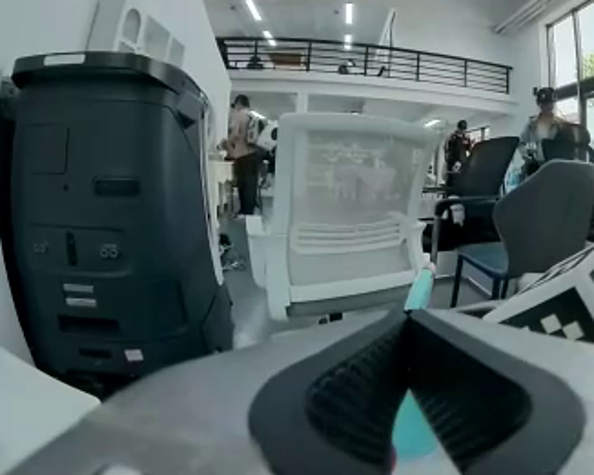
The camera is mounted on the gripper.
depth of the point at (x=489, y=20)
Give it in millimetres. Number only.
3676
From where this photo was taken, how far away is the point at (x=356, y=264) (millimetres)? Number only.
786
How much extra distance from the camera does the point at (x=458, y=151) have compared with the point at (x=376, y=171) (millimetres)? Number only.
2764
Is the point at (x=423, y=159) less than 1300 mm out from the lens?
Yep.
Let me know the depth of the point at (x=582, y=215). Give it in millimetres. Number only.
585
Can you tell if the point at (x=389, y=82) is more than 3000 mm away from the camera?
Yep.
